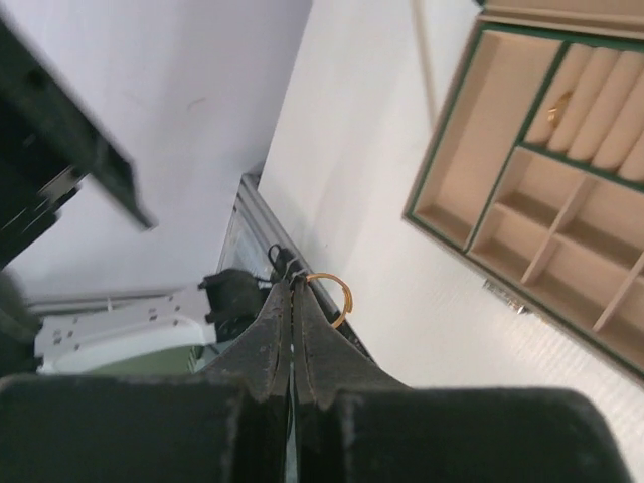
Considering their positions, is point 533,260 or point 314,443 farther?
point 533,260

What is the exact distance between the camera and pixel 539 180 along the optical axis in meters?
0.29

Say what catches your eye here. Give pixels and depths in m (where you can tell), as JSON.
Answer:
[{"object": "dark green box", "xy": [445, 132], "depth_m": 0.345}, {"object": "thin gold ring", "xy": [338, 298]}]

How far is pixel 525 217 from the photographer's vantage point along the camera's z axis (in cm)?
29.3

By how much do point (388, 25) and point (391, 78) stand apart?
0.06 meters

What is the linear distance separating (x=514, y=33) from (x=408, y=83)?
169 mm

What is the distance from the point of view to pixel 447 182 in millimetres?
361

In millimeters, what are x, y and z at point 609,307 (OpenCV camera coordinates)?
(163, 37, 254)

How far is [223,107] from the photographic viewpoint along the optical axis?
28.14 inches

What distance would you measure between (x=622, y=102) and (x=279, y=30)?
55.1cm

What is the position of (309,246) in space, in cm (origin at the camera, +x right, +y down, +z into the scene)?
(-1.9, 0.7, 62.3)

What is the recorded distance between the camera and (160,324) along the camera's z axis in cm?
49.1

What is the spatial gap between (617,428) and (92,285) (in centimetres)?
82.4

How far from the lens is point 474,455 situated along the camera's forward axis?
0.03 metres

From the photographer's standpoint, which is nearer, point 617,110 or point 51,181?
point 51,181

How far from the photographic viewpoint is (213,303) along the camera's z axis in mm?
521

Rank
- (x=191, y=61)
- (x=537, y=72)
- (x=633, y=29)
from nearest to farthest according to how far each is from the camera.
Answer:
(x=633, y=29) < (x=537, y=72) < (x=191, y=61)

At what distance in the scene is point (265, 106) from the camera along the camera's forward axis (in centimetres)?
74.9
